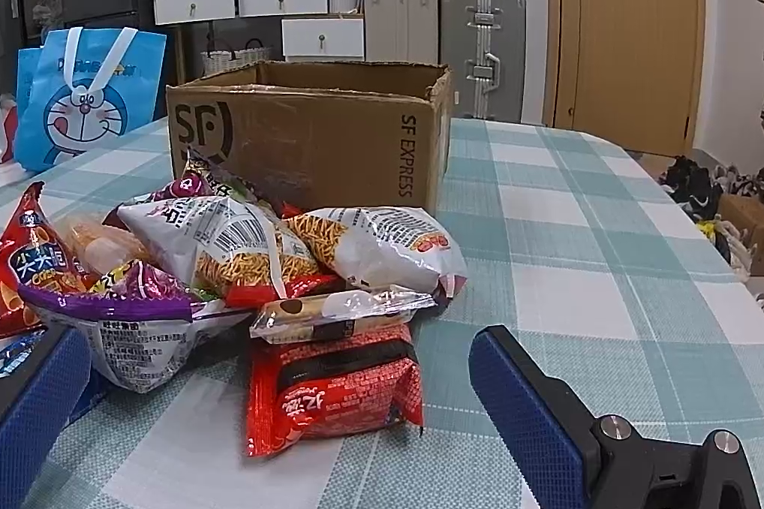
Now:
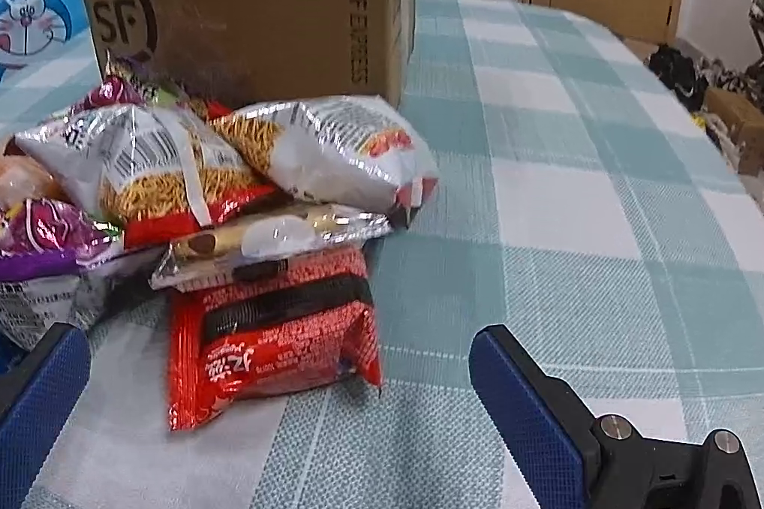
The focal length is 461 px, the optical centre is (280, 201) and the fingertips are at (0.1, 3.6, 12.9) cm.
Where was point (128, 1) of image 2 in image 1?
[209, 109]
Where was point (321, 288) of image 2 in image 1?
[376, 350]
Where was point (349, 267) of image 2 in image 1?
[399, 335]
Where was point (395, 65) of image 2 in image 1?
[434, 184]
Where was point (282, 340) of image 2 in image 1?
[348, 385]
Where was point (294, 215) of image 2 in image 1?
[361, 290]
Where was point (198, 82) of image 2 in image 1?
[266, 187]
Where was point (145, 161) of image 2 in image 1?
[242, 241]
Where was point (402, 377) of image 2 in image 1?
[437, 426]
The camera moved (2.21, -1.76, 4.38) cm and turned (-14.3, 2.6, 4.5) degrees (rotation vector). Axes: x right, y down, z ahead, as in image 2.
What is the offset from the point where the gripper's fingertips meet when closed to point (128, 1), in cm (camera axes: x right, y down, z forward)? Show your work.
In image 1: (209, 109)
Lens distortion: too large to triangulate
Estimated depth: about 27.0 cm
Right of the camera: about -9.9 cm
Down from the camera: about -13.1 cm
Offset = (right, down, depth) - fingertips = (-9.9, -13.1, 27.0) - (0.1, 3.6, 12.9) = (-10.0, -16.7, 14.1) cm
Between the fingers? no
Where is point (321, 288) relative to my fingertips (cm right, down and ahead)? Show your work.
In image 1: (376, 350)
Lens distortion: too large to triangulate
Estimated depth: about 15.3 cm
Right of the camera = (x - centre x) * depth / focal length = (321 - 280) * 15.3 / 461 = 1.4 cm
Down from the camera = (y - centre y) * depth / focal length = (288 - 201) * 15.3 / 461 = 2.9 cm
Offset = (right, down, depth) - fingertips = (1.4, 2.9, 15.3) - (0.1, 3.6, 12.9) = (1.3, -0.7, 2.4) cm
Between the fingers? no
